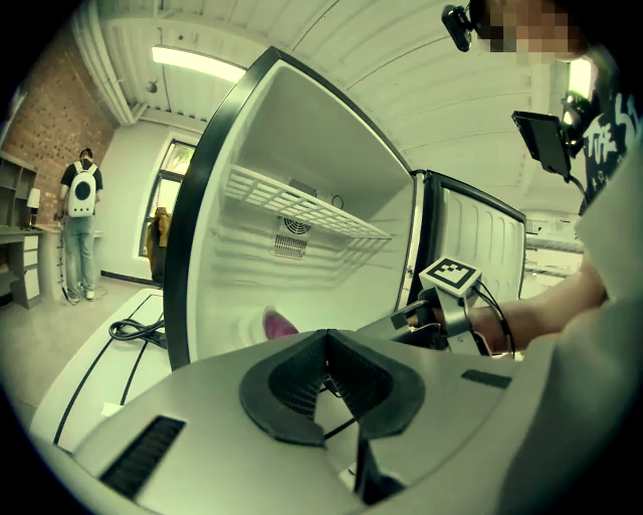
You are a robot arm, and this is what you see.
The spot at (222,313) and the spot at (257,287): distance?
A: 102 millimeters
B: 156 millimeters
A

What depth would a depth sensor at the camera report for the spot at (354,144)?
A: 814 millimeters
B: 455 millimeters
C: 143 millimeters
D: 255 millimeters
D

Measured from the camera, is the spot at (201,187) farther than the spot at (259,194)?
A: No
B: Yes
A

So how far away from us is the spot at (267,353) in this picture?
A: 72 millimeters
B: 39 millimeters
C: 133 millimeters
A

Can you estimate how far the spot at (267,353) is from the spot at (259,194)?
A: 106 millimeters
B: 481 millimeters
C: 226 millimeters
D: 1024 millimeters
C

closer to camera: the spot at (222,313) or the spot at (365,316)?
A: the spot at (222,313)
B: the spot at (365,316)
A

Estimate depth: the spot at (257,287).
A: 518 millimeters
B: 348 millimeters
B

